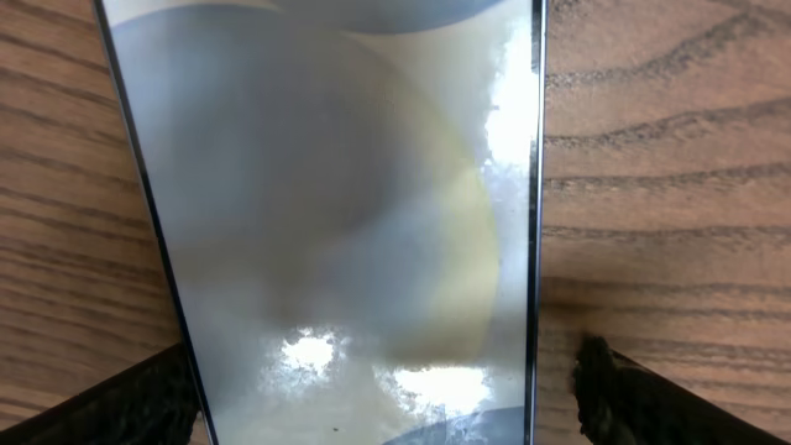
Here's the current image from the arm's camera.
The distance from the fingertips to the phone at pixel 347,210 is 4 cm.
